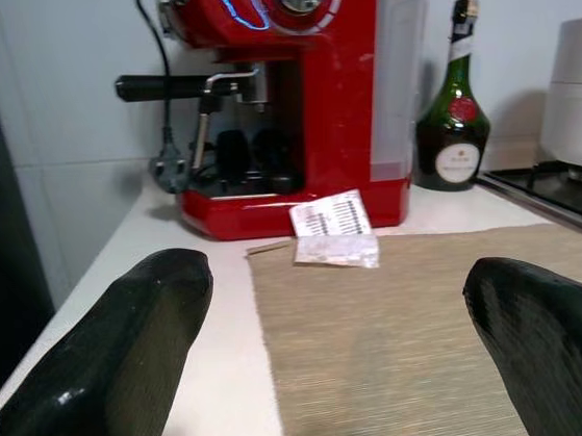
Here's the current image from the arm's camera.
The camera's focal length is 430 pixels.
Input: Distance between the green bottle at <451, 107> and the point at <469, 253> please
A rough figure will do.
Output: Roughly 25 centimetres.
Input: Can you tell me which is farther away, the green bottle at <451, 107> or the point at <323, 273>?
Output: I think the green bottle at <451, 107>.
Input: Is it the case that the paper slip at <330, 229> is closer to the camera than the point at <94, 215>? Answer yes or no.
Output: yes
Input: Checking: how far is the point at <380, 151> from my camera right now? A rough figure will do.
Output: About 43 centimetres from the camera.
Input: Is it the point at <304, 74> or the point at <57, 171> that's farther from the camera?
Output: The point at <57, 171> is deeper.
